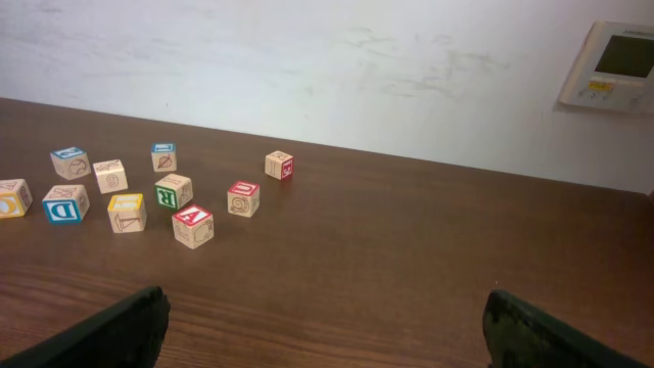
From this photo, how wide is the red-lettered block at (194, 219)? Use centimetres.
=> around 4.6 cm
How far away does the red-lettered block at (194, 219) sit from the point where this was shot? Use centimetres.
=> around 34.3 cm
